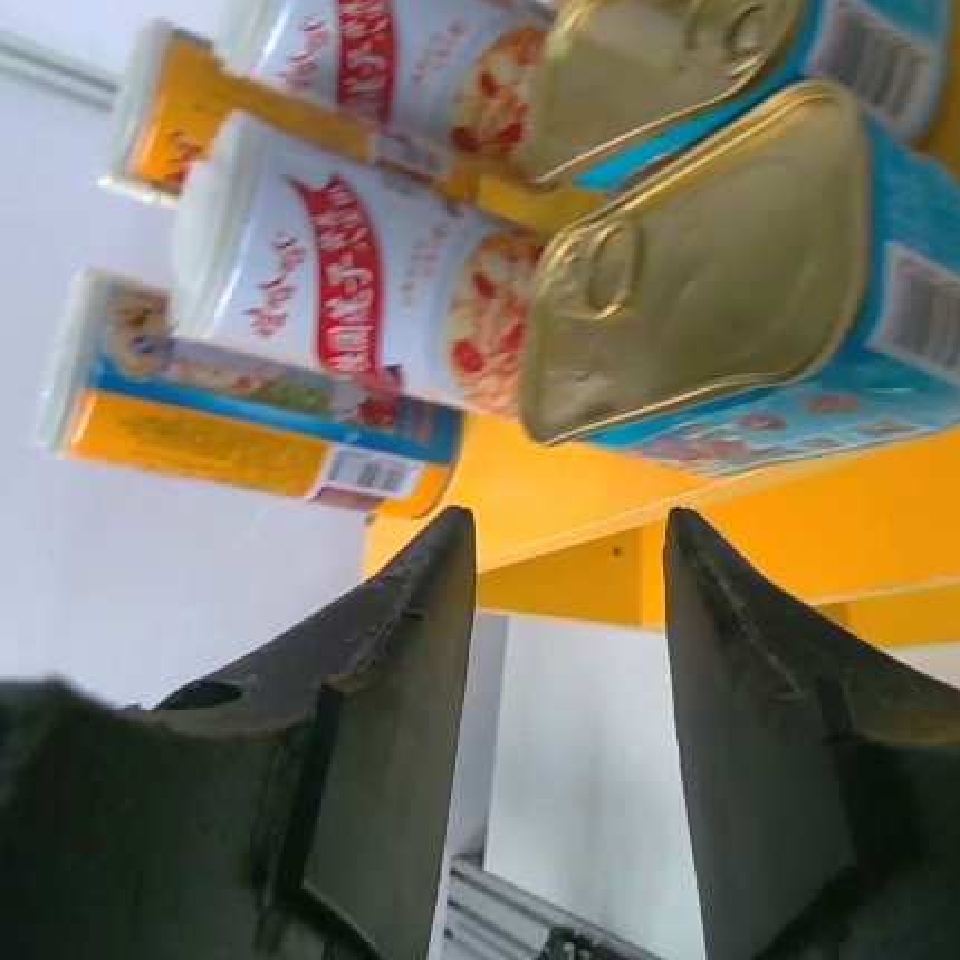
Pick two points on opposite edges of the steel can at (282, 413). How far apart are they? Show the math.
Real size ≈ 14.1 cm
Edges: (56, 357), (454, 456)
Size in the image = sqrt((454 - 56)^2 + (456 - 357)^2) = 410 px
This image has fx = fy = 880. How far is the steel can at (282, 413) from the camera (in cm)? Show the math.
Distance from the camera = focal length * real size / size in the image = 880 * 14.1 / 410 = 30.3 cm
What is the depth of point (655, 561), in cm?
48.4
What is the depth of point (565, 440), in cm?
19.2
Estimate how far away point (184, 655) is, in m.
0.833
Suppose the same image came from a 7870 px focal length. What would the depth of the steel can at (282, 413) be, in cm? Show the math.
Distance from the camera = focal length * real size / size in the image = 7870 * 14.1 / 410 = 270.7 cm
